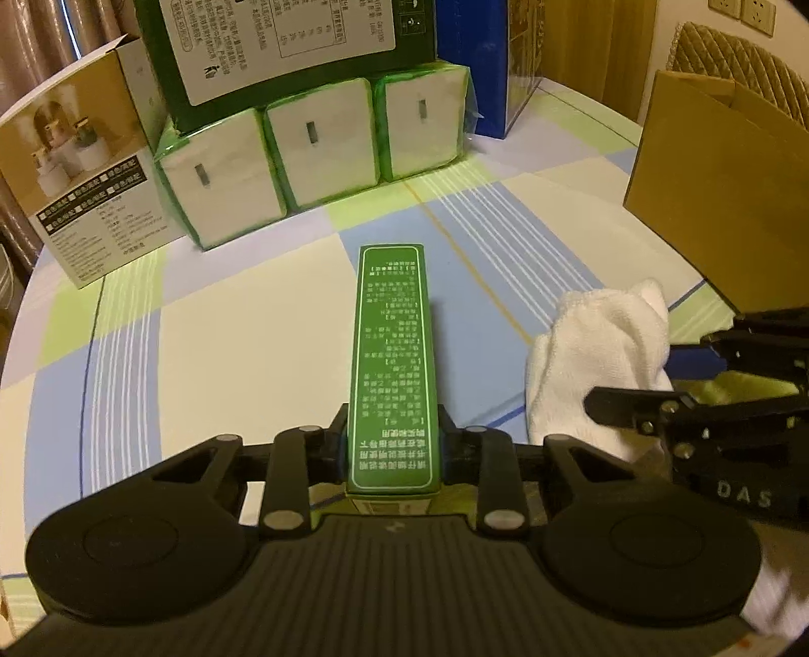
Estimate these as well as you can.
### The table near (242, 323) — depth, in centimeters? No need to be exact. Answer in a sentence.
The camera is separated from the table near (242, 323) by 23 centimeters.

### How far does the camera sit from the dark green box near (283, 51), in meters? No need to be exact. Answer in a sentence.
Along the camera's viewing axis, the dark green box near (283, 51) is 0.19 meters out.

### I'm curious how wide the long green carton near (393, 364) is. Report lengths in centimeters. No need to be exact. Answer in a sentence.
The width across the long green carton near (393, 364) works out to 3 centimeters.

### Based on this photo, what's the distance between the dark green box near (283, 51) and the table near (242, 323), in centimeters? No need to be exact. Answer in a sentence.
The dark green box near (283, 51) and the table near (242, 323) sit about 18 centimeters from each other.

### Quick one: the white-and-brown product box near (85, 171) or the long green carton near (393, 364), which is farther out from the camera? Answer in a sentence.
Checking the long green carton near (393, 364) against the white-and-brown product box near (85, 171), the farther from the camera turns out to be the white-and-brown product box.

